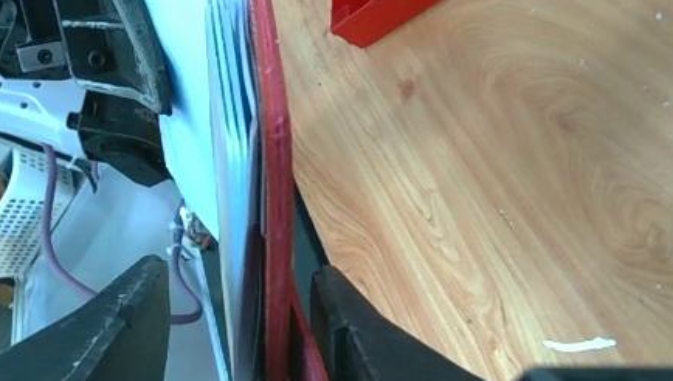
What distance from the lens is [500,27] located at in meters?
0.41

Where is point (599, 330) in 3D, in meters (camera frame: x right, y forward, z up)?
(0.115, 0.308, -0.062)

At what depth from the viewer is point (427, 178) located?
1.371 ft

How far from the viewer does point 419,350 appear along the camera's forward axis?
0.309ft

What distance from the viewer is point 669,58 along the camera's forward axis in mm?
325

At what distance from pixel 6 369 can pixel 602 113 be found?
31.7 cm

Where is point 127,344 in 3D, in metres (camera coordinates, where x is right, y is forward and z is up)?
(-0.033, 0.101, -0.024)

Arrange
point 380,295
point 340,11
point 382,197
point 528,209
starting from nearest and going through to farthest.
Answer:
1. point 528,209
2. point 380,295
3. point 382,197
4. point 340,11

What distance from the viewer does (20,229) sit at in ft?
2.95

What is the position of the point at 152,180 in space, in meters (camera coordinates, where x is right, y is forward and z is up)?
(-0.148, 0.523, 0.008)

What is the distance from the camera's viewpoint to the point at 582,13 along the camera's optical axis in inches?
14.57

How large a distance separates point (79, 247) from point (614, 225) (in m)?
0.71

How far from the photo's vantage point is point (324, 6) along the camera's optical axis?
22.49 inches

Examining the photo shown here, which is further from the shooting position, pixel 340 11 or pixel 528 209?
pixel 340 11

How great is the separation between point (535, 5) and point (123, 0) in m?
0.27

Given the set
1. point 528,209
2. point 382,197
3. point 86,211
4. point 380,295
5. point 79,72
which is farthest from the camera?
point 86,211

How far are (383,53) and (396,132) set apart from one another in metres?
0.07

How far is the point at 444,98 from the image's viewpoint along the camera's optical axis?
42.7cm

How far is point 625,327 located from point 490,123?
140 millimetres

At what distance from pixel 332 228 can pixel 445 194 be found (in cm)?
9.9

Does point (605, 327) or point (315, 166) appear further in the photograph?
point (315, 166)

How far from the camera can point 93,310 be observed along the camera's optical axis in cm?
10.6
